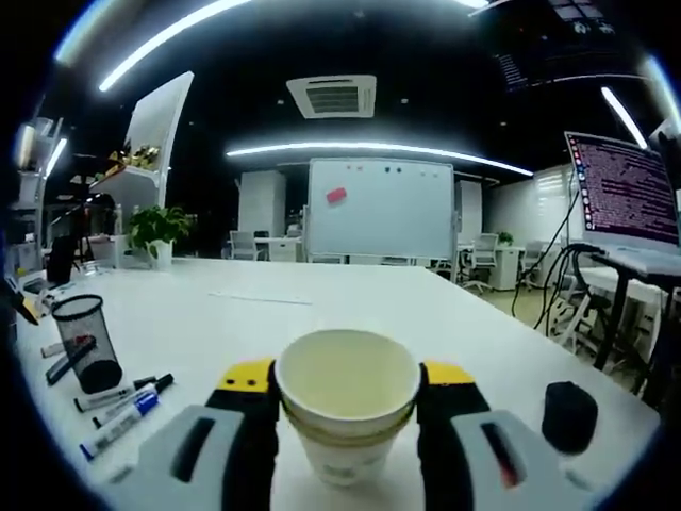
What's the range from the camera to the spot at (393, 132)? ~330.2 centimeters
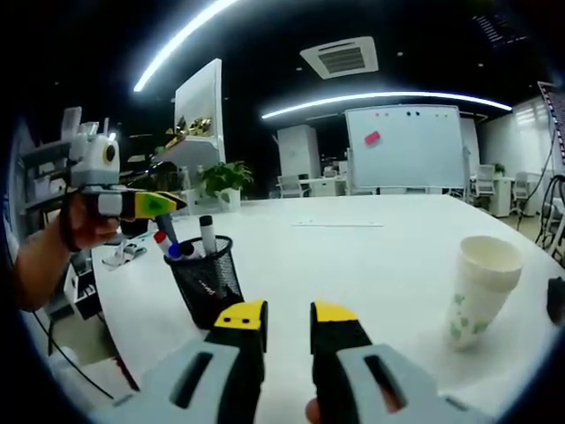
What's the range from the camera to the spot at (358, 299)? ~21.5 centimeters
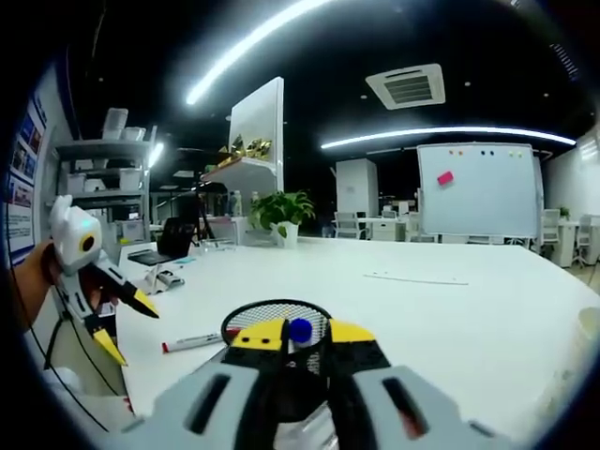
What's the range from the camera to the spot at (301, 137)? ~398.8 centimeters
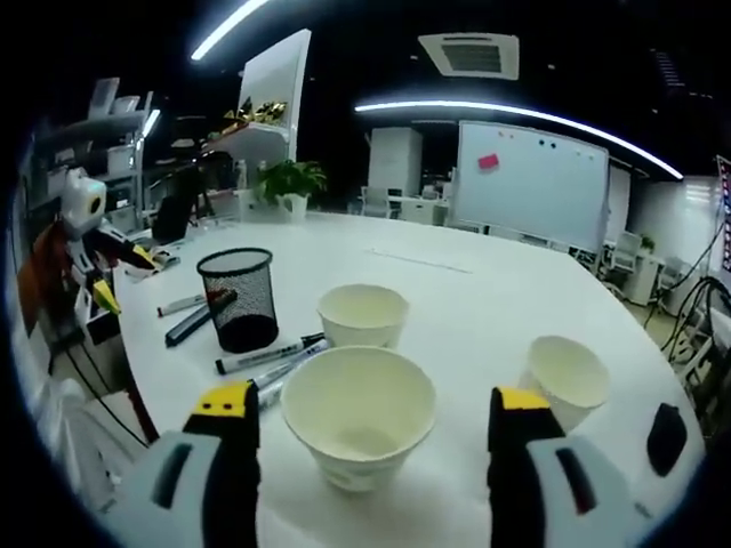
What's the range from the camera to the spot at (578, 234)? ~93.0 centimeters
